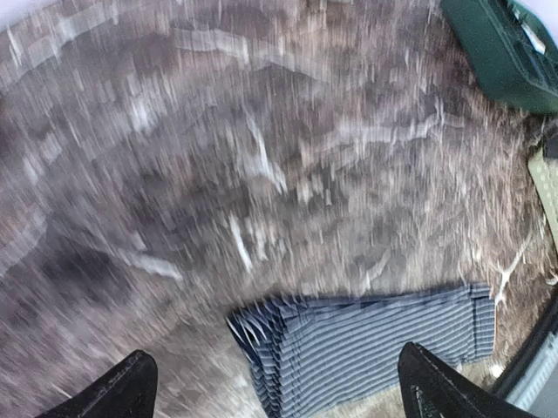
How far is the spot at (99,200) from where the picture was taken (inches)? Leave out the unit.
8.6
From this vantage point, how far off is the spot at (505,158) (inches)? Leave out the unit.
13.2
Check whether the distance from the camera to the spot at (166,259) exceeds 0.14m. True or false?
True.
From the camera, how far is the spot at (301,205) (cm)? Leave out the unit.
25.4
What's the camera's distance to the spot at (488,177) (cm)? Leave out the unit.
31.7
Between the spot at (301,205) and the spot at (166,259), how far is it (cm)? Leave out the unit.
12.0
